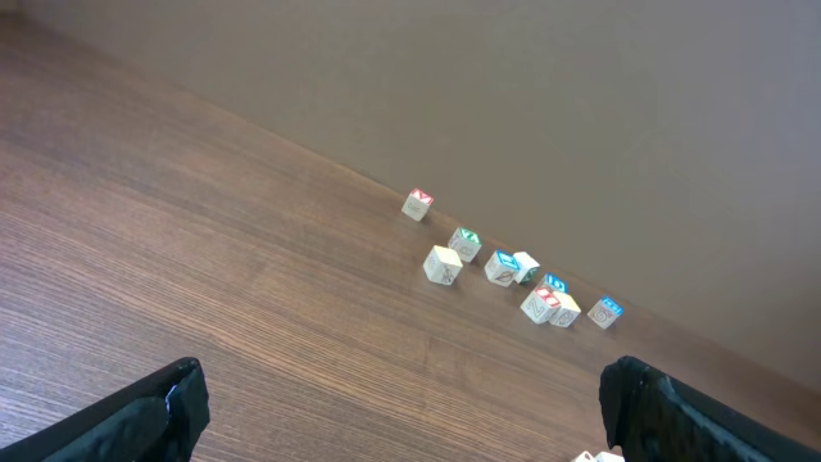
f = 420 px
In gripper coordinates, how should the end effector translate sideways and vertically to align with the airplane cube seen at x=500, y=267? Right: 11.1 centimetres and down: 19.8 centimetres
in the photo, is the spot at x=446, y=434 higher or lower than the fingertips Lower
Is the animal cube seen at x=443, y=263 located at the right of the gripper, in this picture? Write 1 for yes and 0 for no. 1
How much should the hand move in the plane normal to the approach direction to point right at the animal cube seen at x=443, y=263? Right: 3.4 centimetres and down: 16.1 centimetres
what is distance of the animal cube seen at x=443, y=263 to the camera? 45.8 centimetres
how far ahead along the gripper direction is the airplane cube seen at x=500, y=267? 38.0 centimetres
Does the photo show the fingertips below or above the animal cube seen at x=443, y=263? Below
